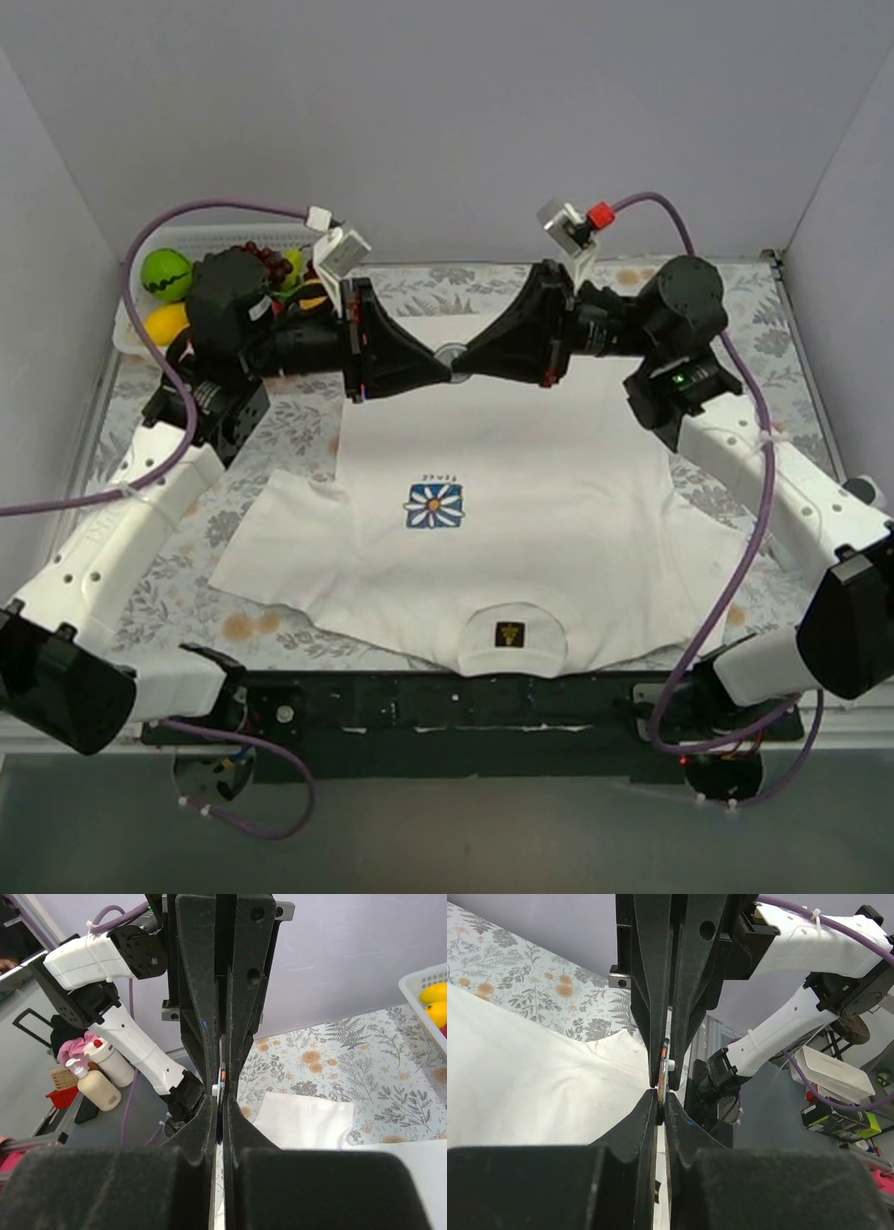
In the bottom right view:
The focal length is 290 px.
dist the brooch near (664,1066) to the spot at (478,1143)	41.3 cm
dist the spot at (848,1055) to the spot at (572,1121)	233.0 cm
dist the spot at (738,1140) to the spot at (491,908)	82.2 cm
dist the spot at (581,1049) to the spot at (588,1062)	3.6 cm
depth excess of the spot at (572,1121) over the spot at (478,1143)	8.5 cm
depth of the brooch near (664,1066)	13.8 cm
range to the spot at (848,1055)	222.8 cm
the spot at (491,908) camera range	69.2 cm
